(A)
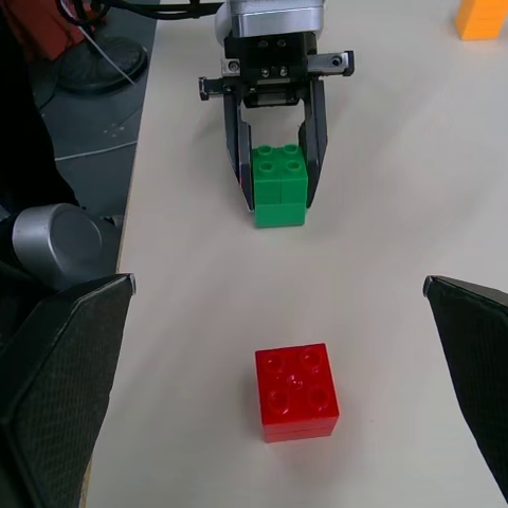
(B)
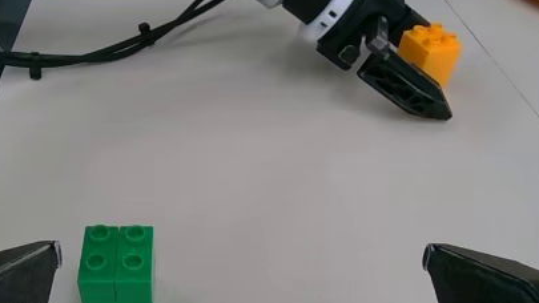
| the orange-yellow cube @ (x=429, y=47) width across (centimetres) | 4 |
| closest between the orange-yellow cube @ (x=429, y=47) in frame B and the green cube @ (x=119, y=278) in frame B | green cube |
